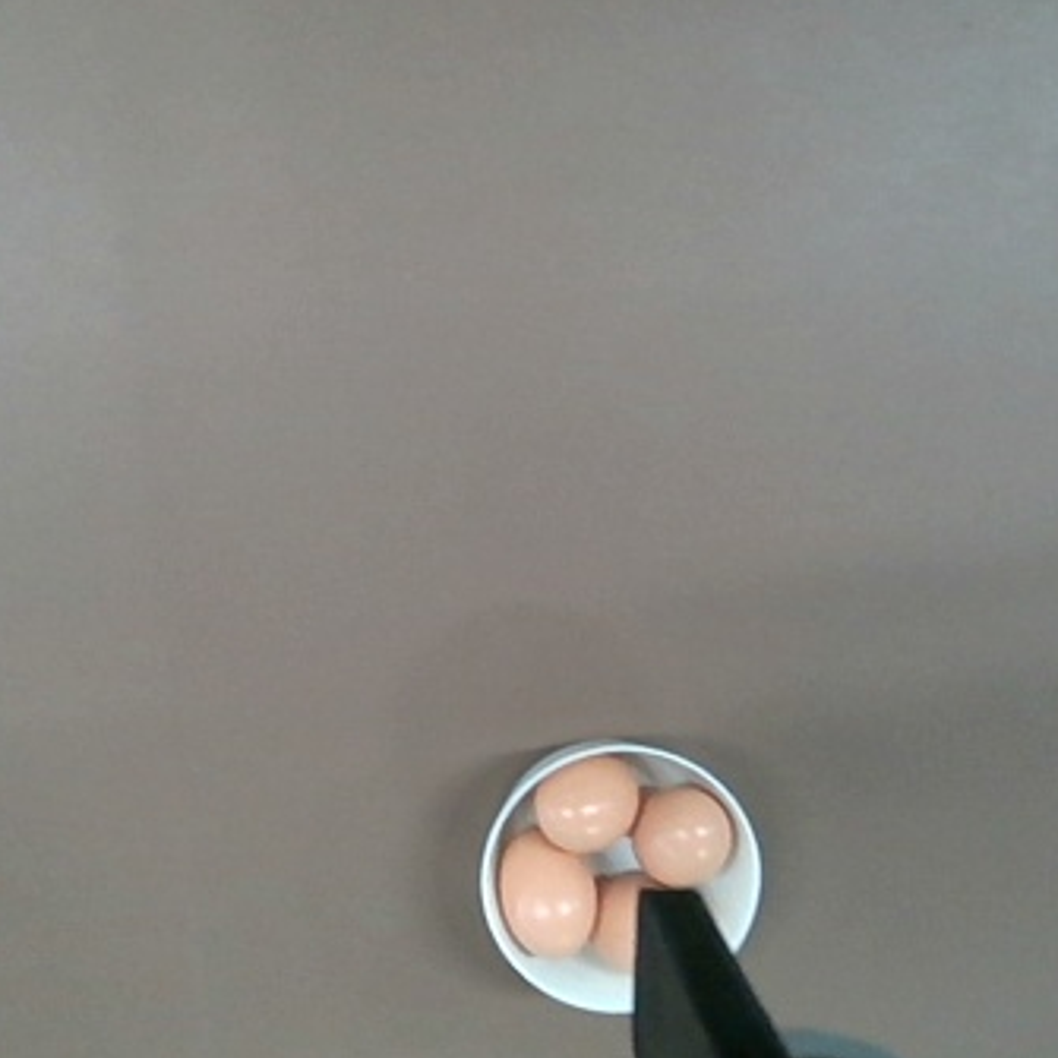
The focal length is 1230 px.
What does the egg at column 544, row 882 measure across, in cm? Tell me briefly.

Measured across, the egg at column 544, row 882 comes to 4.0 centimetres.

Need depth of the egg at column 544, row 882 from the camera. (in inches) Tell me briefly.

The depth of the egg at column 544, row 882 is 20.3 inches.

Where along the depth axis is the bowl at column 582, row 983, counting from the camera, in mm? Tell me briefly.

The bowl at column 582, row 983 has a depth from the camera of 521 millimetres.

